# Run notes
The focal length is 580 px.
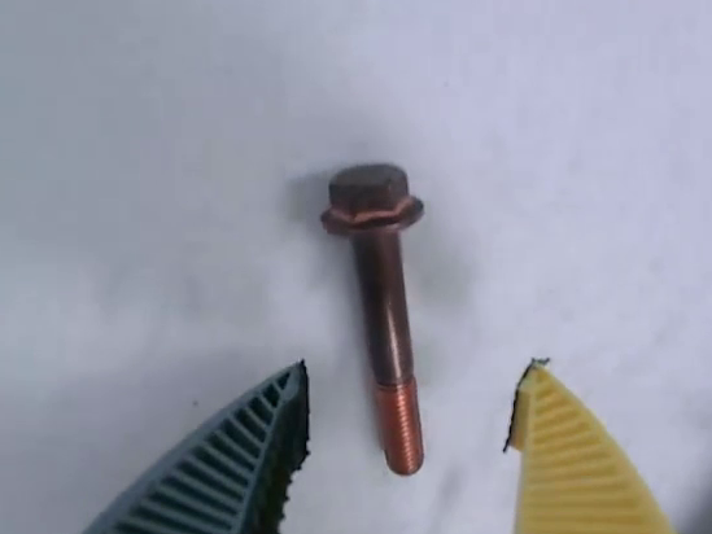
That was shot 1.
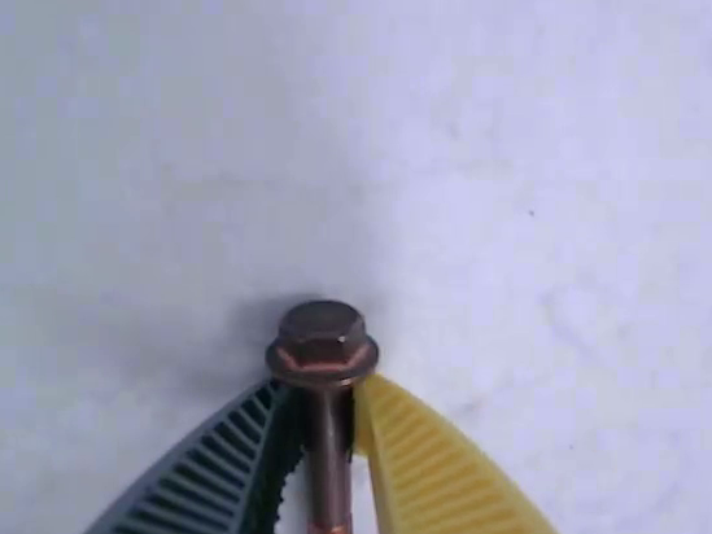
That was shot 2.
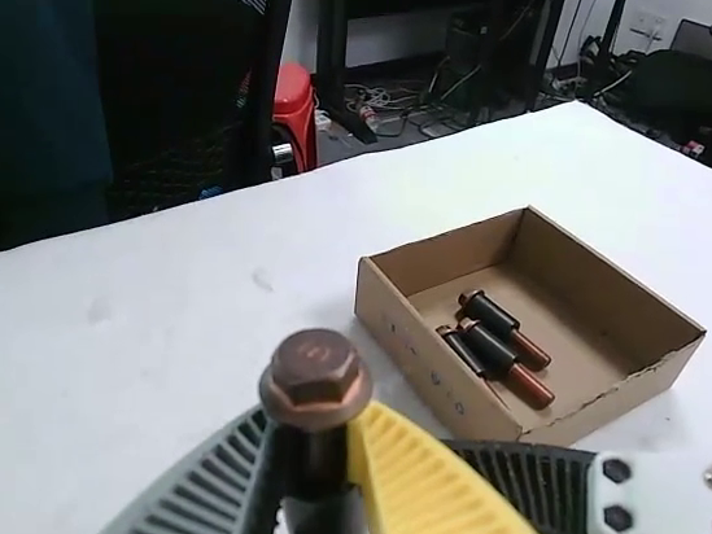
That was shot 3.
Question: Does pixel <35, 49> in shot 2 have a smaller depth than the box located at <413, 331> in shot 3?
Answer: yes

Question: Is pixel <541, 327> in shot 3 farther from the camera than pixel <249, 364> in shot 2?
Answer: yes

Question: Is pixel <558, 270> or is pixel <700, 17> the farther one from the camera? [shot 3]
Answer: pixel <700, 17>

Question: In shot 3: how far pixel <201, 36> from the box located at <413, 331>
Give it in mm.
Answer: 414

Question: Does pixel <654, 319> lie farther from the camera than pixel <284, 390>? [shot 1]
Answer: yes

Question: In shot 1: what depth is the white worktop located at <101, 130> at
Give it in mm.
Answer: 122

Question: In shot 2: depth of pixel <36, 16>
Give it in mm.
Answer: 94

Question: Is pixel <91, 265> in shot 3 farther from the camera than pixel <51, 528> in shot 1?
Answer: yes

